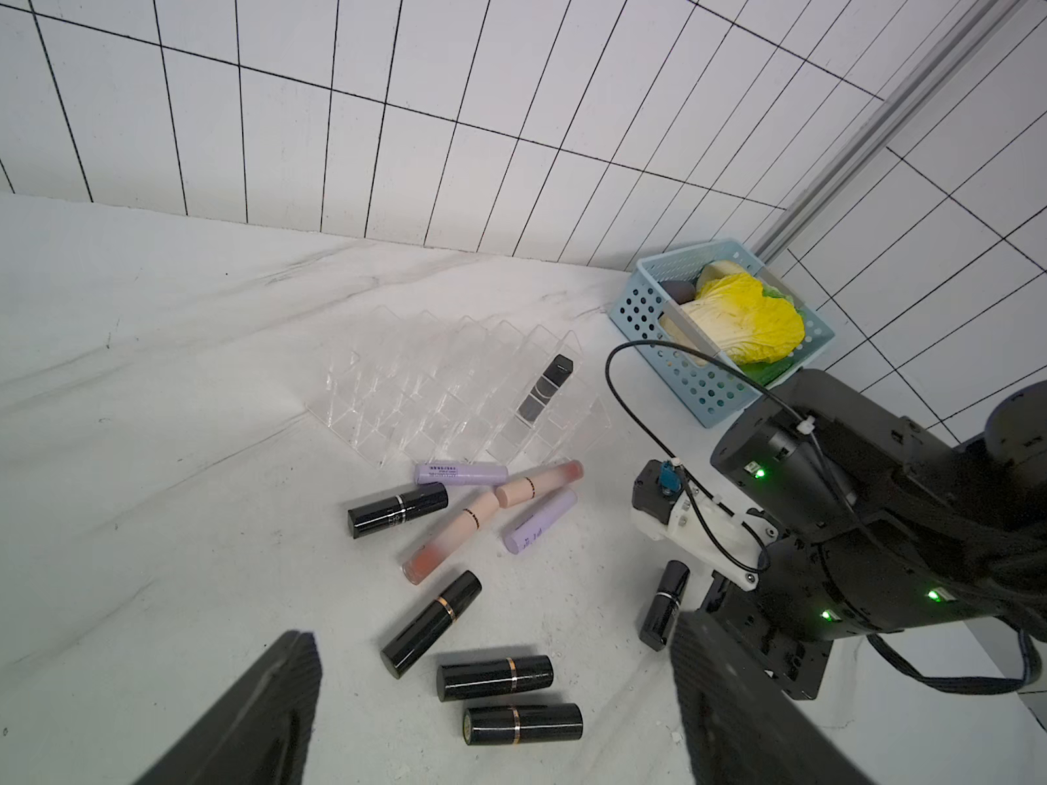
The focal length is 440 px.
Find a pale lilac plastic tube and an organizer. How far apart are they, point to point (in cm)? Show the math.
Pale lilac plastic tube: at (533, 527), depth ~ 36.7 cm
Organizer: at (424, 388), depth ~ 42.1 cm
Gap across the image ~ 14.5 cm
Depth gap = 42.1 - 36.7 = 5.4 cm
Total distance = sqrt(gap across the image**2 + depth gap**2) = sqrt(14.5**2 + 5.4**2) = 15.5 cm
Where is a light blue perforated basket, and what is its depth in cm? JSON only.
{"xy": [712, 394], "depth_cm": 50.8}
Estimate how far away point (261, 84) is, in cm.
39.6
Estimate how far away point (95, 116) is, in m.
0.380
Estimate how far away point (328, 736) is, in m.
0.258
